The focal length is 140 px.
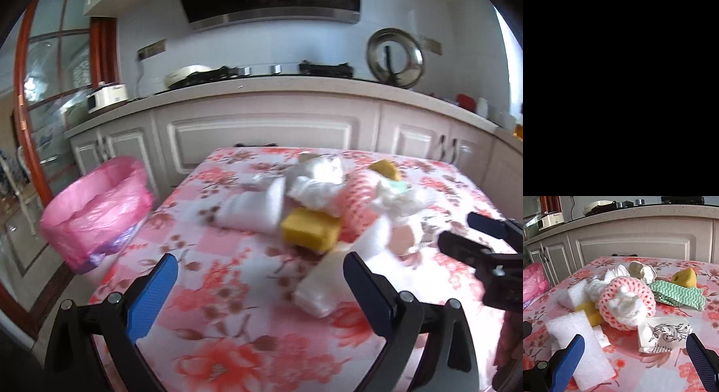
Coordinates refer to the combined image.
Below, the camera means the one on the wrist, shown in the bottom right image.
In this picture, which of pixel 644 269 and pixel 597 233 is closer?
pixel 644 269

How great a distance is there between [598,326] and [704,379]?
19.1 cm

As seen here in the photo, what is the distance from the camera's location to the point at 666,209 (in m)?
0.394

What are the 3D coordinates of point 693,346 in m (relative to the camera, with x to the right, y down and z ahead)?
(0.055, 0.041, 0.094)

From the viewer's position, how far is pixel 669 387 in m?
0.141

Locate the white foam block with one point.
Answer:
(594, 355)

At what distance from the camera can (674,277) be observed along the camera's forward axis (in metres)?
0.301

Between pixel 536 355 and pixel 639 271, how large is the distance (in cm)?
30.4

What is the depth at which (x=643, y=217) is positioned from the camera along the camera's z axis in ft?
1.554

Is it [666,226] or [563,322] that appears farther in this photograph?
[666,226]

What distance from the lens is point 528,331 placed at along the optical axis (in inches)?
5.55

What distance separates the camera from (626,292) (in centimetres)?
19.8

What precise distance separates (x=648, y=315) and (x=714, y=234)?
1.293 feet

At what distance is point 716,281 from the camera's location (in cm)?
31.6

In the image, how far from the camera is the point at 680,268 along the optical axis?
0.409 m

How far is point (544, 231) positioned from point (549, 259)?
0.430 metres

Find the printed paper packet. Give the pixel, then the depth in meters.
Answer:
(664,333), 0.158 meters

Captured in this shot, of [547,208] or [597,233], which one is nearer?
[597,233]

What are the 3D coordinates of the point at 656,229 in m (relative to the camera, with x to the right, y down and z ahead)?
(0.129, -0.242, 0.480)
